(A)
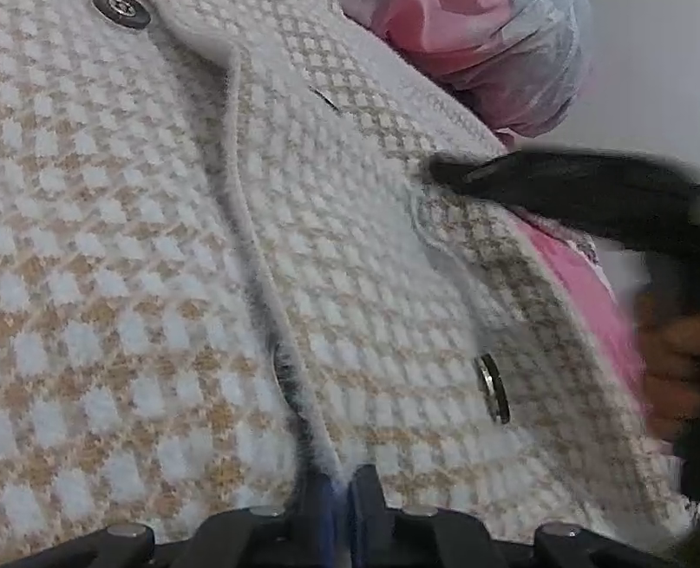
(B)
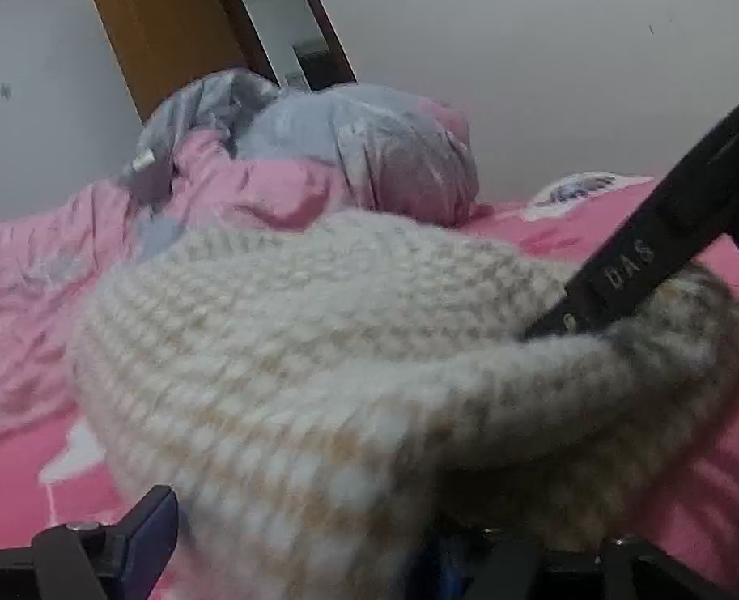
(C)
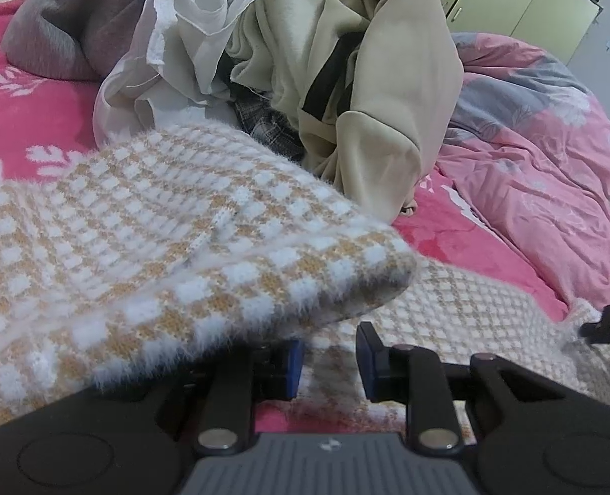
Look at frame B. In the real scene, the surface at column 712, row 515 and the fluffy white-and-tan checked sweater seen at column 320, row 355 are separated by 13.9cm, point to point.
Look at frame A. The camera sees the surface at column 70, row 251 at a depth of 13.4cm.
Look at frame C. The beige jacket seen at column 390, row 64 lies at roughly 22.2cm from the camera.
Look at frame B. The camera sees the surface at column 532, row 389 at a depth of 14.6cm.
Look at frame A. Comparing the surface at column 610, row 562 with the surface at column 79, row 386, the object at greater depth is the surface at column 79, row 386.
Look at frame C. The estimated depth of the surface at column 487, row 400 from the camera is 7.5cm.
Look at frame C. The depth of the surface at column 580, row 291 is 43.4cm.
